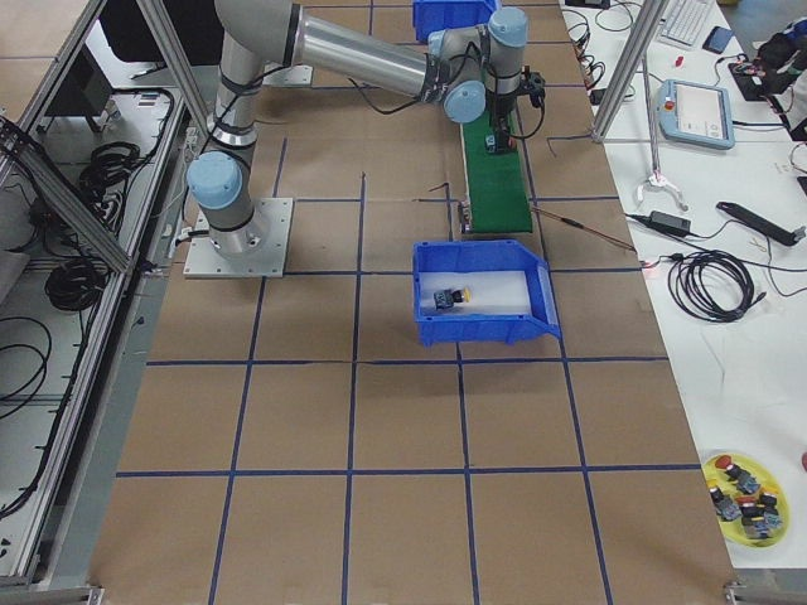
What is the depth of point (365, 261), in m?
1.20
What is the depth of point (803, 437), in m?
1.04
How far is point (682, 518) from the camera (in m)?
0.89
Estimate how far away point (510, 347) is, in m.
1.07
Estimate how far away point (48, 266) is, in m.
1.96
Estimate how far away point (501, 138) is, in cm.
107.7
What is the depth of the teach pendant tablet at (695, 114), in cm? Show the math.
Actual span ~ 23.9 cm
Opposite edges: (657, 108), (733, 119)
Span in pixels = sqrt((733 - 657)**2 + (119 - 108)**2) = 77 px
Focal length ~ 470 px
Distance from the camera = focal length * actual span / span in pixels = 470 * 23.9 / 77 = 145.9 cm
